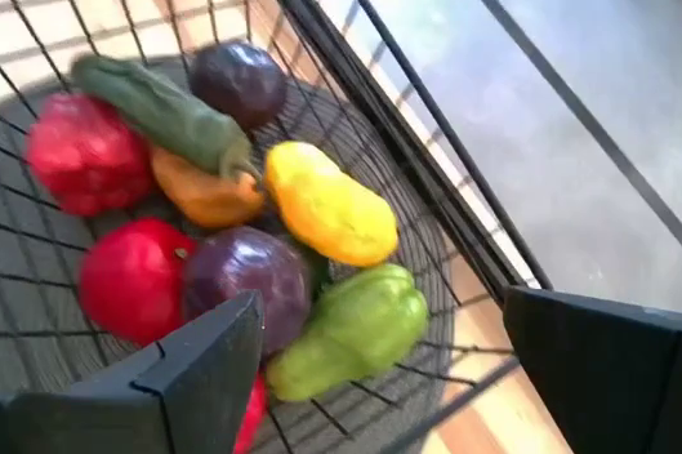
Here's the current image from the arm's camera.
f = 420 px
- Which is safer from a crop that removes the top part of the photo, the pepper near (337, 217) or the green vegetable near (366, 326)?
Options: the green vegetable | the pepper
- the green vegetable
- Suppose the purple eggplant near (243, 259) and the red fruit near (134, 262) switched positions. On which side of the purple eggplant near (243, 259) would the red fruit near (134, 262) then be, left or right?
Options: left | right
- right
- Suppose the frame were flipped horizontally; would the green vegetable near (366, 326) then be rightward of the red fruit near (134, 262)?
Options: yes | no
- no
- Suppose the purple eggplant near (243, 259) stays put and the green vegetable near (366, 326) gets nudged toward it. Seen from the camera, does the green vegetable near (366, 326) slide left or right?
Options: right | left
- left
